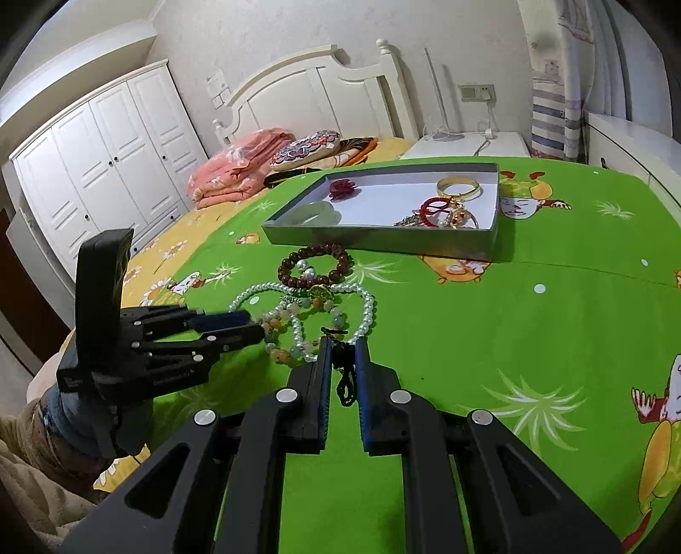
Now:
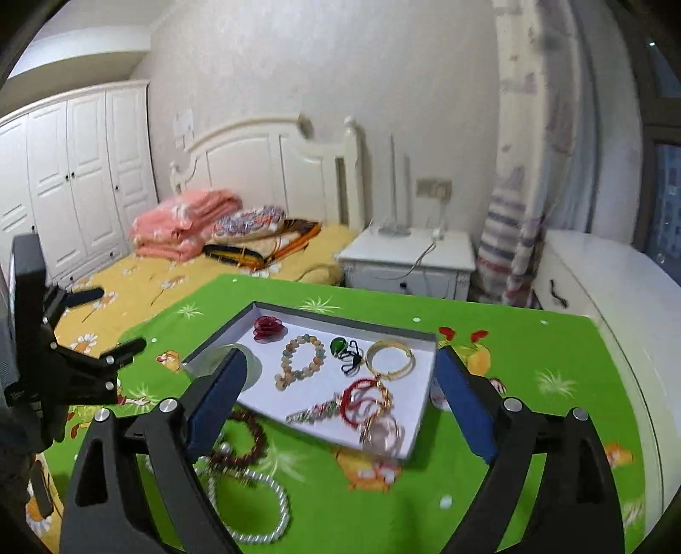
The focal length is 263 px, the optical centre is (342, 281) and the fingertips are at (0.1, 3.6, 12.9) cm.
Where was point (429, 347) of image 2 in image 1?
[493, 177]
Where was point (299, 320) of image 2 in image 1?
[369, 179]
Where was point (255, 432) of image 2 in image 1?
[339, 254]
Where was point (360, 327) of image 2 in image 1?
[427, 170]
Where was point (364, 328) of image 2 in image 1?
[431, 170]
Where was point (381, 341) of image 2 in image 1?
[447, 178]
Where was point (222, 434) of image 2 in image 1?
[305, 264]
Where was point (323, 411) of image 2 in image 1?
[404, 222]
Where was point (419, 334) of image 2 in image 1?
[480, 165]
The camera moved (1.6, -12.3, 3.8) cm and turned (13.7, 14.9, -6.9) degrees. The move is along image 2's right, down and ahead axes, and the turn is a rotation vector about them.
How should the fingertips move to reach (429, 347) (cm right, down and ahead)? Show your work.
Same point in image 1: (493, 177)
Lens distortion: too large to triangulate
Estimated depth ≈ 31.2 cm
Right of the camera ≈ 11.0 cm
Down from the camera ≈ 8.3 cm
Offset = (right, down, depth) − fingertips = (11.0, 8.3, 31.2) − (0.1, 3.6, 12.9) = (10.9, 4.7, 18.3) cm
Would the fingertips close on that exact spot? no
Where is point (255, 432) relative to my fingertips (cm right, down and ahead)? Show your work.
Same point in image 1: (339, 254)
Lens distortion: too large to triangulate
Estimated depth ≈ 22.8 cm
Right of the camera ≈ -8.9 cm
Down from the camera ≈ 15.5 cm
Offset = (right, down, depth) − fingertips = (-8.9, 15.5, 22.8) − (0.1, 3.6, 12.9) = (-9.0, 11.9, 9.9) cm
Would the fingertips close on that exact spot? no
